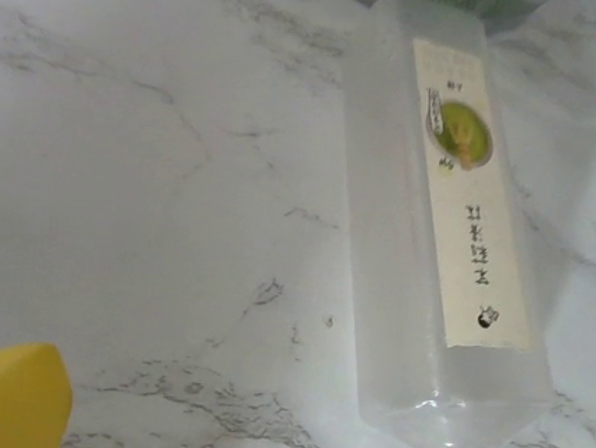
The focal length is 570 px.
What distance along the pointing axis separates the jaws from the labelled bottle located at (454,378)?
Answer: 5.5 cm
If I want the fingers aimed exactly at the labelled bottle located at (454,378), how do I shift them without going forward?
Answer: right by 3.1 cm, then down by 5.9 cm
